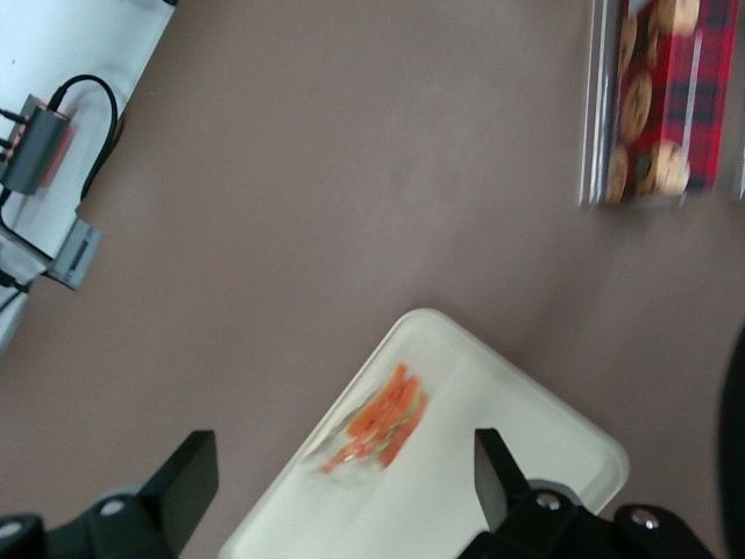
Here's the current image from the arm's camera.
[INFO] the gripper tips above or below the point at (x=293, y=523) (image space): above
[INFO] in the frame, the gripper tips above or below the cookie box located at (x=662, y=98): below
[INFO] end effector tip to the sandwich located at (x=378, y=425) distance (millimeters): 315
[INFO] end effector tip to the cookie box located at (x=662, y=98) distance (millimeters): 306
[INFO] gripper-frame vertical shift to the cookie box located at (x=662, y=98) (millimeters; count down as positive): -157
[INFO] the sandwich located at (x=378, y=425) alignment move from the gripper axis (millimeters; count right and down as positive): (9, 132)
